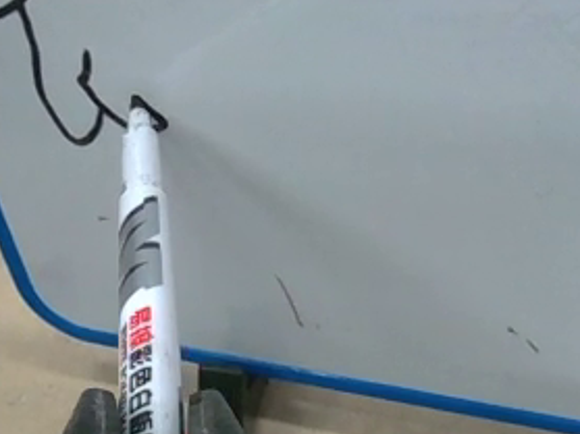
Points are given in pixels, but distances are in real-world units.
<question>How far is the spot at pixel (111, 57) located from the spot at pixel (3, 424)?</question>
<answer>14.8 centimeters</answer>
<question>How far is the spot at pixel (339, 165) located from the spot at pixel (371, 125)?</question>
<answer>1.3 centimeters</answer>
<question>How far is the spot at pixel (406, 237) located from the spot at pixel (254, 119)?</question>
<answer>4.3 centimeters</answer>
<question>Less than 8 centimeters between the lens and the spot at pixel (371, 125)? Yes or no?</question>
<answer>no</answer>
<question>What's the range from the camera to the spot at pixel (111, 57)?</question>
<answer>19.6 centimeters</answer>
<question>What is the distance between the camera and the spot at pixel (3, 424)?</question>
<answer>28.6 centimeters</answer>
